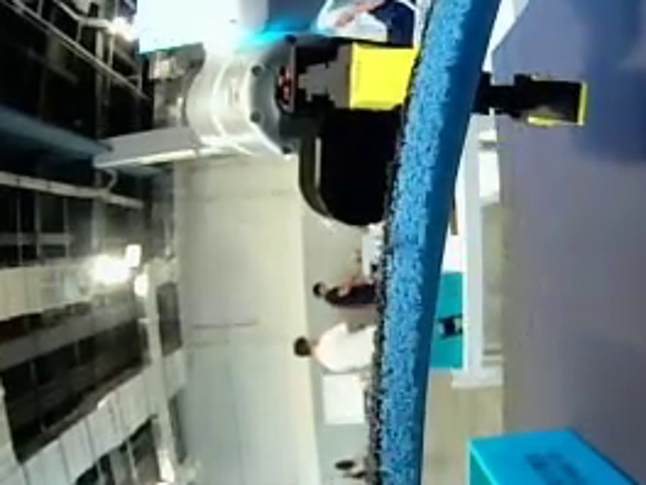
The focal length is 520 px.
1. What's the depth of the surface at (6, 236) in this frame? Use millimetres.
5357
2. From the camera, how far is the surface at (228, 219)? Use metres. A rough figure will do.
8.44
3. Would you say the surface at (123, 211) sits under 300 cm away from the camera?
no
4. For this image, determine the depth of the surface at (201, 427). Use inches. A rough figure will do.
330
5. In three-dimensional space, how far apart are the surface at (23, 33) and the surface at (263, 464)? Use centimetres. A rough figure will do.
758
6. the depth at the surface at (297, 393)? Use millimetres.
8286
